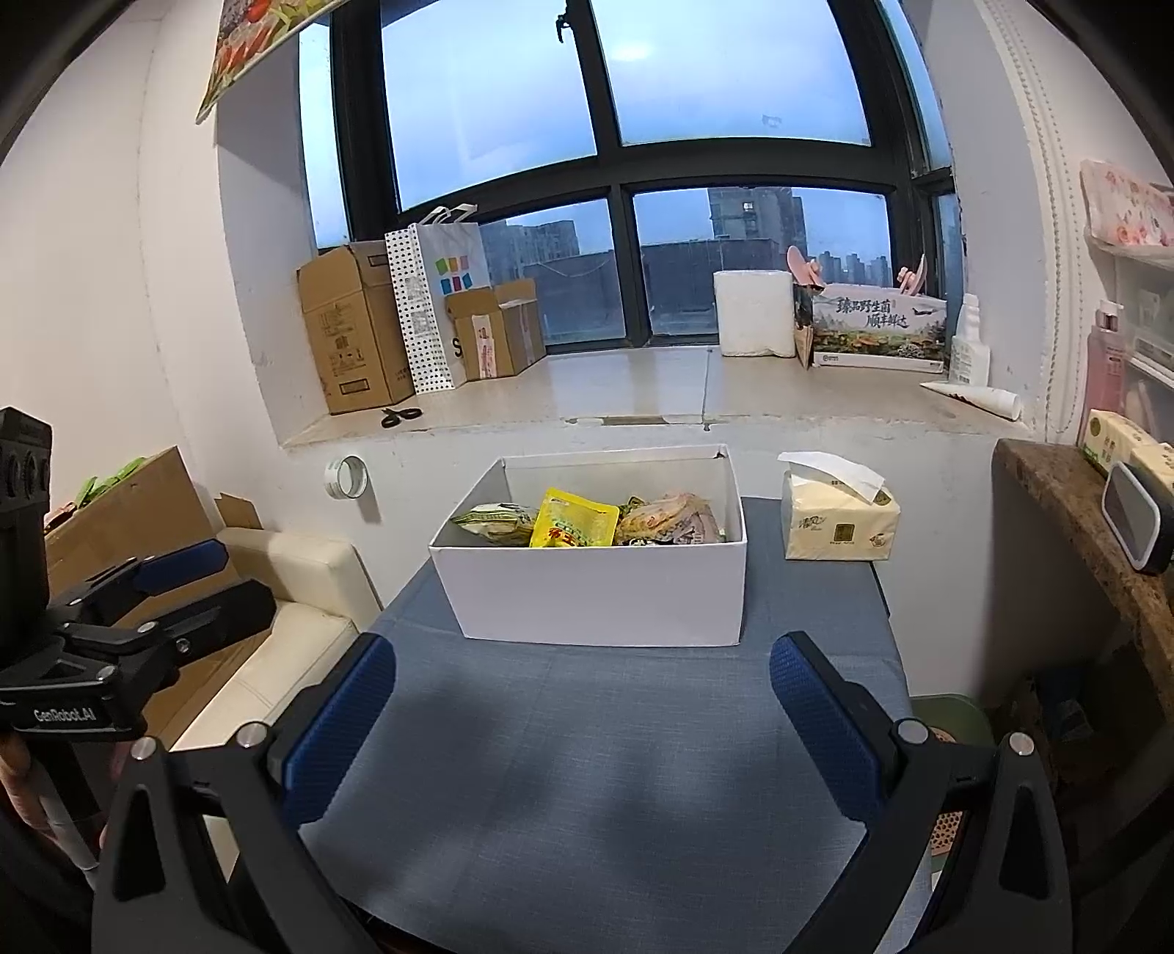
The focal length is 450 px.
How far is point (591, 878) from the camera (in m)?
0.225
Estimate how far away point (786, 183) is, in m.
0.770
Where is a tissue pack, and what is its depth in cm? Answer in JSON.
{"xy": [836, 524], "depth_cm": 43.8}
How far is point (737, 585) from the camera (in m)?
0.355
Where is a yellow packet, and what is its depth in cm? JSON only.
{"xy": [571, 522], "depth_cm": 48.0}
